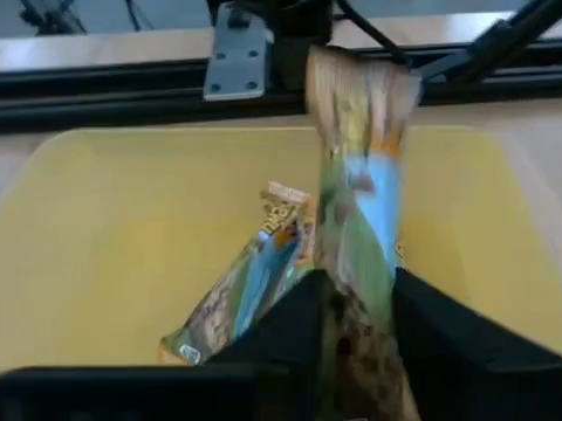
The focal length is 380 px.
* **depth to pixel x=28, y=130 (cm):** 31
* **lens-to-pixel x=412, y=256 distance (cm):** 20
* **camera-to-pixel x=539, y=294 distance (cm):** 14
* **more distant of pixel x=15, y=243 / pixel x=323, y=316:** pixel x=15, y=243
* **distance between pixel x=451, y=285 and pixel x=28, y=130 (cm):** 33
* **pixel x=193, y=281 z distance from camera (cm):** 21
* **pixel x=451, y=285 camera range (cm):** 18
* **line length pixel x=193, y=281 to pixel x=412, y=256 (cm):** 12
